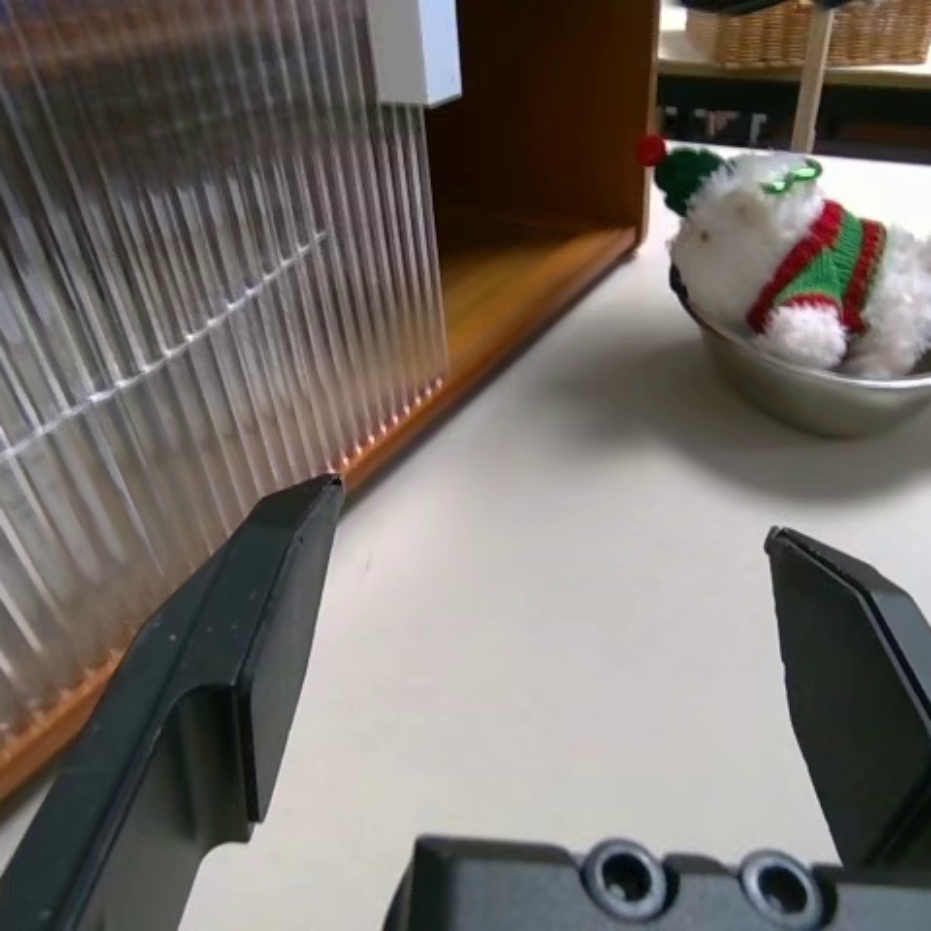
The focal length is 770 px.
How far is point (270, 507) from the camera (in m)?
0.094
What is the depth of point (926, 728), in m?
0.072
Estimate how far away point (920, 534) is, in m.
0.264
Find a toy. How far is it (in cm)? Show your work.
Position in the image: (831, 289)
Edges: (764, 351), (822, 190)
Apparent span = √((822 - 764)² + (351 - 190)²) = 171 px
Physical span ≈ 6.8 cm
Depth = focal length × physical span / apparent span = 770 × 6.8 / 171 = 30.6 cm
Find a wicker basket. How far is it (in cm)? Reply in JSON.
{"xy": [891, 30], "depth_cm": 80.0}
